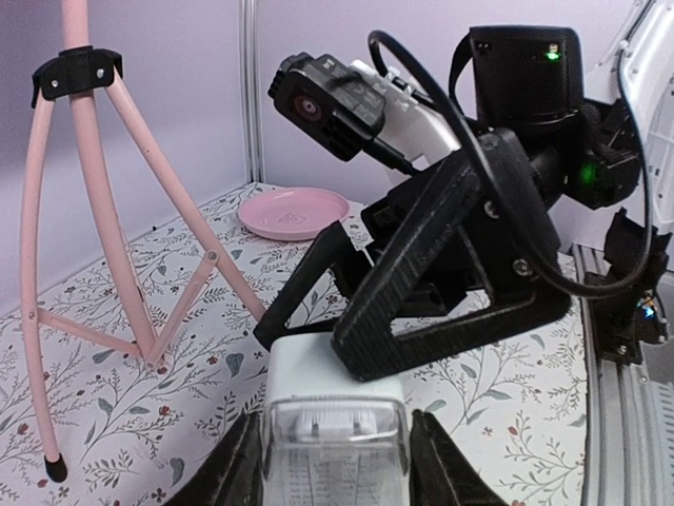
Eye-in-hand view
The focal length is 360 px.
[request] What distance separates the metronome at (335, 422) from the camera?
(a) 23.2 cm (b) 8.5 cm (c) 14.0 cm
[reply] (b) 8.5 cm
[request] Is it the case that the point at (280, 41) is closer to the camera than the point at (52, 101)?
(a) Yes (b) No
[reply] (b) No
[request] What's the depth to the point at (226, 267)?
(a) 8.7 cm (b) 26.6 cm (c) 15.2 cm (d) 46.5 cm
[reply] (b) 26.6 cm
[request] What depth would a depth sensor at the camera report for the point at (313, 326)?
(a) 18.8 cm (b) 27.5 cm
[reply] (a) 18.8 cm
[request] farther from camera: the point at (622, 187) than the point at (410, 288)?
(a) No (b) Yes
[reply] (b) Yes
